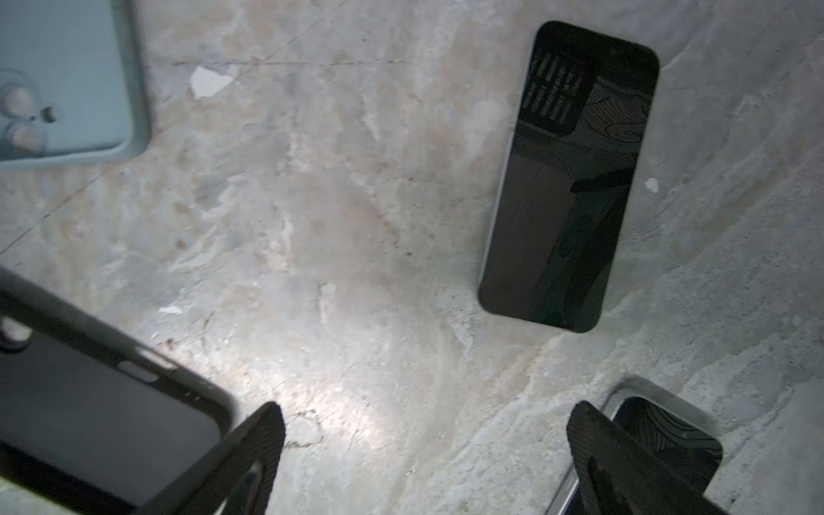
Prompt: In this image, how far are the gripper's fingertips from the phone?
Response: about 135 mm

